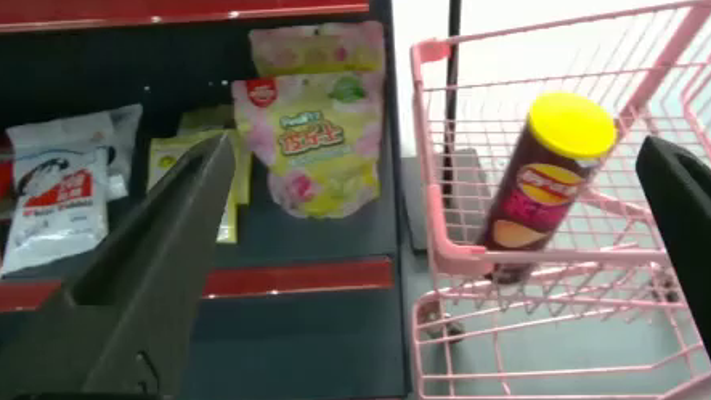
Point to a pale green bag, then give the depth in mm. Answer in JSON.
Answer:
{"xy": [307, 114], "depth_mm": 626}

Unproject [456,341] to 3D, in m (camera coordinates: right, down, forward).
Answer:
(0.217, 0.303, 1.135)

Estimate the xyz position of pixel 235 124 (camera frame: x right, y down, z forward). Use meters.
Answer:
(-0.184, -0.116, 0.819)

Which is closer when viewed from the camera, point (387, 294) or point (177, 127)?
point (177, 127)

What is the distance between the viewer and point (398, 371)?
0.99 meters

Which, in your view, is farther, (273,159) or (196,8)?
(273,159)

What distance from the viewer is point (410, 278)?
1216mm

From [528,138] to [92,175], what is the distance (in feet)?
2.00

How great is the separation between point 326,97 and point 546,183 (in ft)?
0.99

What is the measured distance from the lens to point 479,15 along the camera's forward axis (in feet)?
6.07

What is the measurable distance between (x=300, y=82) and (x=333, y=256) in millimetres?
223

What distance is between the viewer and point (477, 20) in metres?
1.84

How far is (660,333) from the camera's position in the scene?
43.88 inches

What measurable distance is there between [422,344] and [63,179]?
0.67m

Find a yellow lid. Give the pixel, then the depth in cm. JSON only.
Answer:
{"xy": [573, 126], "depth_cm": 38.7}

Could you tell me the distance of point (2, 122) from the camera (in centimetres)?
89.4

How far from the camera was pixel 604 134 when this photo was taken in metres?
0.38

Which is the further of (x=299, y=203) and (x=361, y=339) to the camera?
(x=361, y=339)

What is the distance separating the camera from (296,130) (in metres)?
0.63
